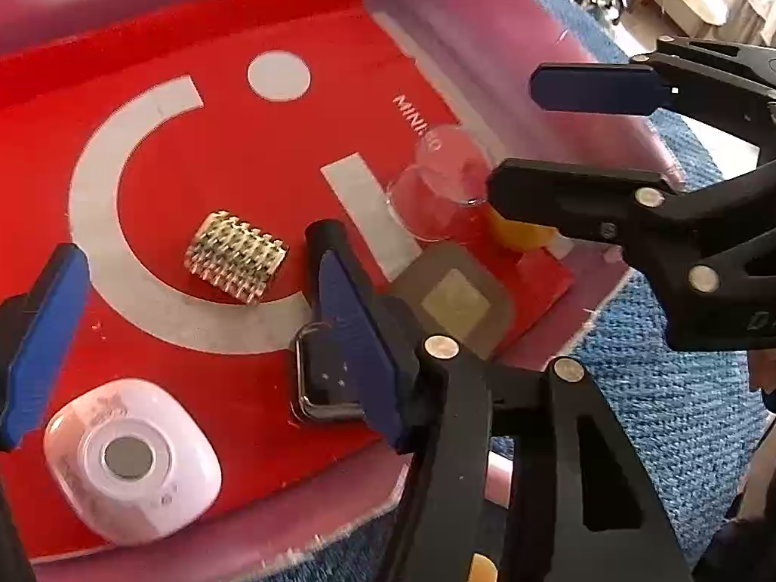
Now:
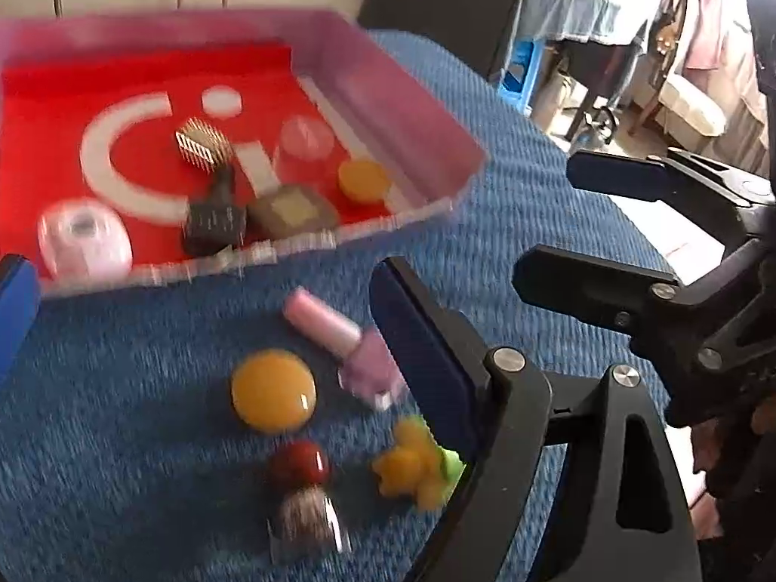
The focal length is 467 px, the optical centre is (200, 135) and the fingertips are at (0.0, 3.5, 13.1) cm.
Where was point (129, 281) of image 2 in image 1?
[245, 577]
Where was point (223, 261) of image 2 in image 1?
[393, 488]
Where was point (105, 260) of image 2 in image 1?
[183, 511]
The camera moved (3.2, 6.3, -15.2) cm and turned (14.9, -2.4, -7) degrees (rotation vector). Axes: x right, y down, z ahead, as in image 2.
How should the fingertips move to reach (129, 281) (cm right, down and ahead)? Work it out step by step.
Same point in image 1: (245, 577)
Lens distortion: too large to triangulate
Estimated depth ≈ 19.6 cm
Right of the camera ≈ -3.1 cm
Down from the camera ≈ 6.4 cm
Offset = (right, down, depth) - fingertips = (-3.1, 6.4, 19.6) - (0.0, 3.5, 13.1) = (-3.1, 2.9, 6.5) cm
Between the fingers? no
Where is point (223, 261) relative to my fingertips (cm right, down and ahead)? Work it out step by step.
Same point in image 1: (393, 488)
Lens distortion: too large to triangulate
Estimated depth ≈ 21.0 cm
Right of the camera = (x - centre x) × depth / focal length = (223 - 200) × 21.0 / 467 = 1.0 cm
Down from the camera = (y - centre y) × depth / focal length = (261 - 135) × 21.0 / 467 = 5.7 cm
Offset = (right, down, depth) - fingertips = (1.0, 5.7, 21.0) - (0.0, 3.5, 13.1) = (1.0, 2.2, 7.9) cm
Between the fingers? no
